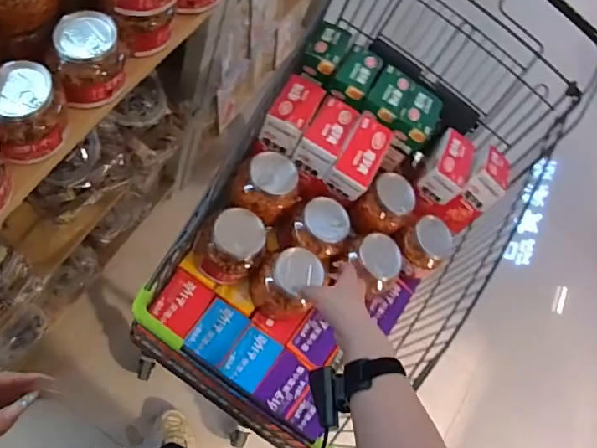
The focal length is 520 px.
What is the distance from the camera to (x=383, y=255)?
0.882 metres

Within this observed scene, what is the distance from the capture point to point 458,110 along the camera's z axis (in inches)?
39.43

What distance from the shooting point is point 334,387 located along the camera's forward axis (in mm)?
547

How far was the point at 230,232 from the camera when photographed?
2.596ft

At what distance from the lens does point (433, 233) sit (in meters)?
0.948

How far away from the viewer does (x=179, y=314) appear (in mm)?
795

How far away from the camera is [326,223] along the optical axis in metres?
0.871

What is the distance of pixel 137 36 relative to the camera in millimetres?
642

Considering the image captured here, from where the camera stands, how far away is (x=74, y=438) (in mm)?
1178
